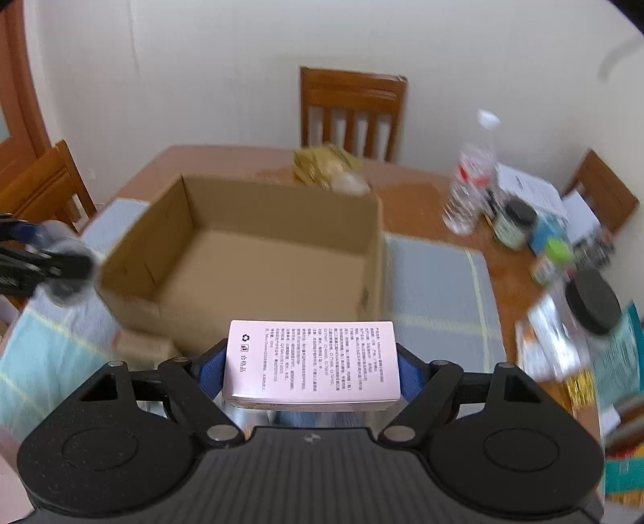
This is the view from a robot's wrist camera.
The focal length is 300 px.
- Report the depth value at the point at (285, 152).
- roughly 25.6 inches
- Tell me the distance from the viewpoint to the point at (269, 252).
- roughly 16.9 inches
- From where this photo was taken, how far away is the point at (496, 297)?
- roughly 15.4 inches
